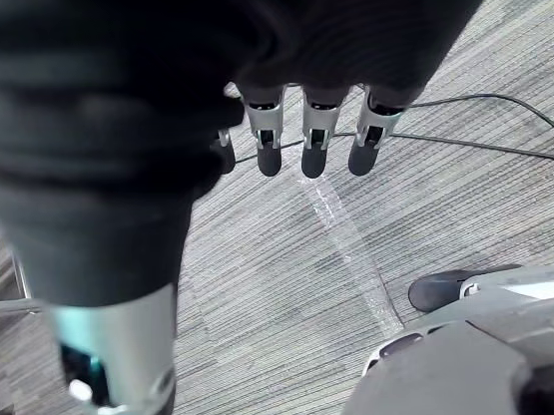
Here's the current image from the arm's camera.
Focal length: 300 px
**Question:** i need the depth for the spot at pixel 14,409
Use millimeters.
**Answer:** 1042 millimeters

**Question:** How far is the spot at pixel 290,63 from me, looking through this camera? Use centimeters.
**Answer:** 7.7 centimeters

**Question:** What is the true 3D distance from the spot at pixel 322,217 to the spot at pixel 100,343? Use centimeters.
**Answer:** 59.5 centimeters

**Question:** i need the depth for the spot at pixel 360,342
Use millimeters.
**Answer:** 567 millimeters

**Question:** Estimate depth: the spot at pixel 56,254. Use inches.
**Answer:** 2.1 inches

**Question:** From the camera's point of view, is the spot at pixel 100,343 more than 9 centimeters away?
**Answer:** nope

